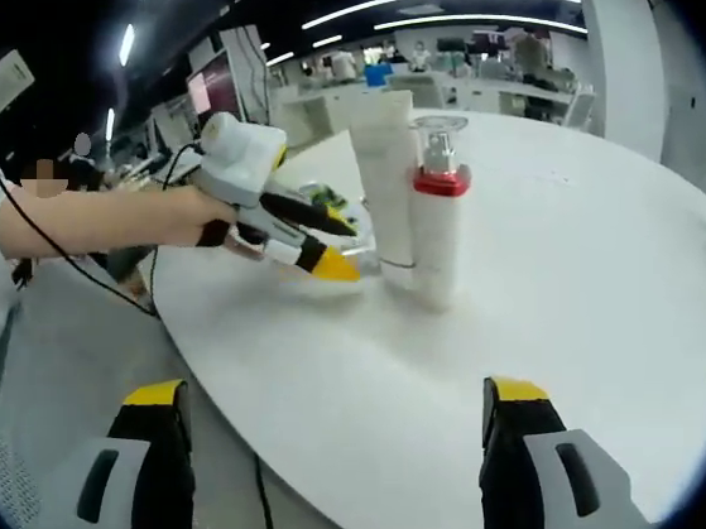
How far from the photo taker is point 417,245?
8.63 inches

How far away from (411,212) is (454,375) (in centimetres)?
13.4

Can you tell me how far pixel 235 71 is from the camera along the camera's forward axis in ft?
1.59

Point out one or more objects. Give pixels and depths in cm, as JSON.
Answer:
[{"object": "pump bottle", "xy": [437, 221], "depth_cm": 18.4}]

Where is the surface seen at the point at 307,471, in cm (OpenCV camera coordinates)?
(-3.1, 15.2, 15.1)

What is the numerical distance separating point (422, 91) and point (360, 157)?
6.295 ft

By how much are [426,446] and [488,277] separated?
0.18 metres

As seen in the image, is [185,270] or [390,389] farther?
[185,270]

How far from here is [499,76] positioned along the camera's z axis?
2686 millimetres

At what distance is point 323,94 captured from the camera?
2.73 meters

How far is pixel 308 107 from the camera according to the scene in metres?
2.98

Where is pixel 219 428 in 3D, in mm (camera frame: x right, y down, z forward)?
(-119, 150, 188)

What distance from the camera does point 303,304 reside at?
0.28 m

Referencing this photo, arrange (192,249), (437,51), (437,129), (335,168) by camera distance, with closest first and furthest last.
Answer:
(437,129)
(192,249)
(335,168)
(437,51)

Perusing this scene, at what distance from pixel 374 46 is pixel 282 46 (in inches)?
67.08

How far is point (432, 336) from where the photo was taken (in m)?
0.22

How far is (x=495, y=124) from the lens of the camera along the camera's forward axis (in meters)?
0.71

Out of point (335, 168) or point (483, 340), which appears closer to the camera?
point (483, 340)
